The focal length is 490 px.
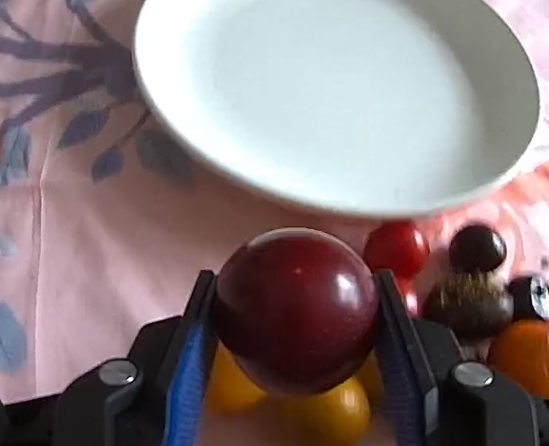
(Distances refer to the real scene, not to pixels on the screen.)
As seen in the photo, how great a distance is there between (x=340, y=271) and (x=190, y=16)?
0.808ft

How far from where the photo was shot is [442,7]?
1.057 feet

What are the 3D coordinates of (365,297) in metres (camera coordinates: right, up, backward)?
(0.020, -0.017, -0.105)

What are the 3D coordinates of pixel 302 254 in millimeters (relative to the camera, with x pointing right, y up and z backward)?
(6, -7, -105)

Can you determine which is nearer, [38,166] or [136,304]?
[136,304]

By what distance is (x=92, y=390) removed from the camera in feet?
0.238

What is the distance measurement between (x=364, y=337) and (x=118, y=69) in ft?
0.802

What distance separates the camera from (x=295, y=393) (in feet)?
0.358

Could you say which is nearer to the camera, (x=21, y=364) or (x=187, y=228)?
(x=21, y=364)

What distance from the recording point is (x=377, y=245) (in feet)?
0.710

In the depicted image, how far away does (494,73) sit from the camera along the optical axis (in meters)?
0.292

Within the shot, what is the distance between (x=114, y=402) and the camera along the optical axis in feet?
0.235

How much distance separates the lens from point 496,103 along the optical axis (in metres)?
0.281

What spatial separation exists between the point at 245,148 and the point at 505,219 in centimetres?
15.2

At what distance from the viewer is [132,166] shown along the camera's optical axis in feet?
0.815

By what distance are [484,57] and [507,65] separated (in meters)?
0.019

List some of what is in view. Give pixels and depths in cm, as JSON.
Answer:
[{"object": "dark red plum", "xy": [295, 311], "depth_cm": 9.9}]
